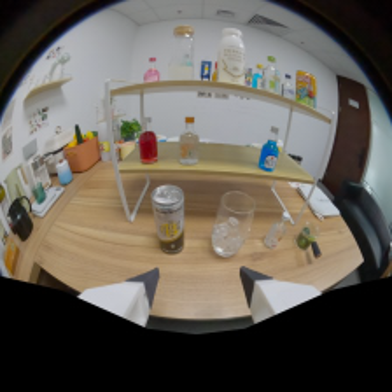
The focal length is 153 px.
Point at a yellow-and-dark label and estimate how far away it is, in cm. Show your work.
Location: (168, 219)
Edges: (154, 218), (183, 218)
Size in pixels = 183 - 154 = 29 px
Actual size ~ 4.8 cm
Distance = focal length * actual size / size in pixels = 153 * 4.8 / 29 = 25.3 cm
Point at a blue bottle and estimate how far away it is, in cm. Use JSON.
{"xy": [270, 154], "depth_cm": 28.6}
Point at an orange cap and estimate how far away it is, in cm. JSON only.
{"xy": [189, 119], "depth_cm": 26.4}
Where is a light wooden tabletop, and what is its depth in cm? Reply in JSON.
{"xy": [97, 246], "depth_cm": 30.8}
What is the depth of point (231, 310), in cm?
21.5
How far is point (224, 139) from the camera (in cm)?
202.0
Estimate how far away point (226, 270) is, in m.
0.289
